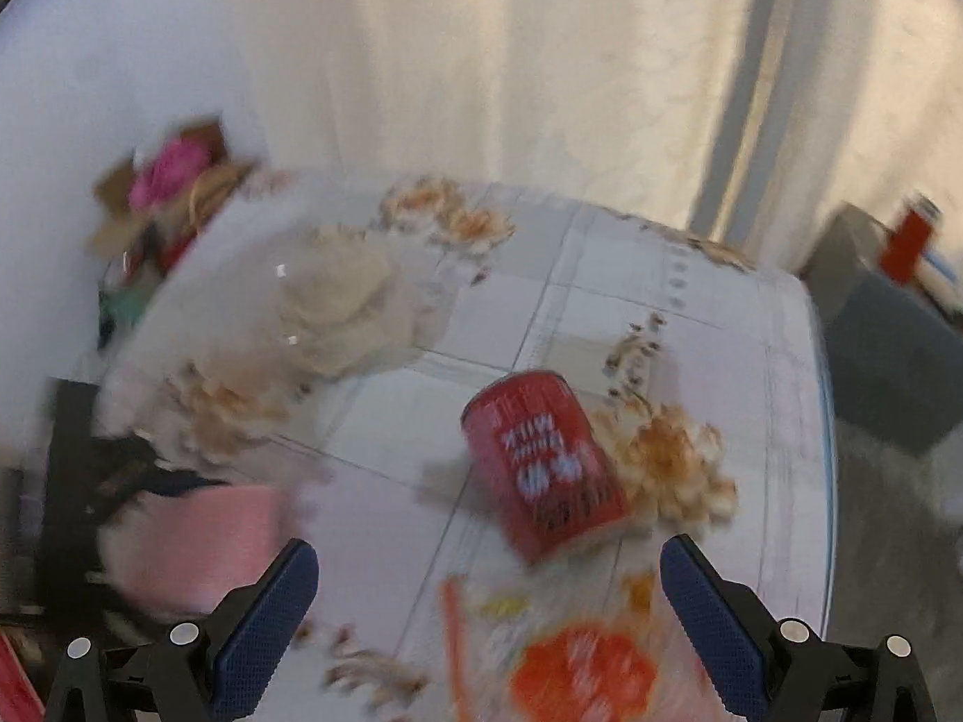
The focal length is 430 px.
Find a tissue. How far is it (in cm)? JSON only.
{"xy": [339, 310], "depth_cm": 29.3}
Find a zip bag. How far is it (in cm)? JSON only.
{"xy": [578, 677], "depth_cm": 17.9}
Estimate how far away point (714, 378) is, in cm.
26.8
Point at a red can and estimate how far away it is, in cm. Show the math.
Pixel: (546, 466)
Edges: (486, 494), (594, 435)
Apparent size = √((594 − 486)² + (494 − 435)²) = 123 px
Physical size ≈ 5.2 cm
Depth = focal length × physical size ÷ apparent size = 430 × 5.2 ÷ 123 = 18.2 cm
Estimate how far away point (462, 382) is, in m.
0.264
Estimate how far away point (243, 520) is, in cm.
20.2
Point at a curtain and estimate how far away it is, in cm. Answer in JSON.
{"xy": [480, 74], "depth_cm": 73.5}
